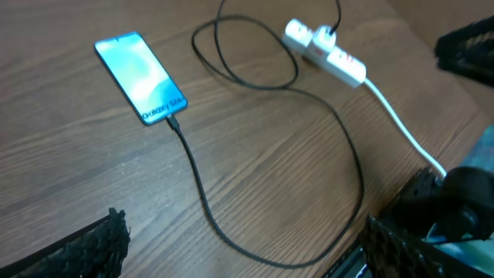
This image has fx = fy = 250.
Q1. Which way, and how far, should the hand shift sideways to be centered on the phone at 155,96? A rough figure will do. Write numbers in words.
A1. Left one hundred forty millimetres

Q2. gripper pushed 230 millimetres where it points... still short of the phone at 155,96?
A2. Yes

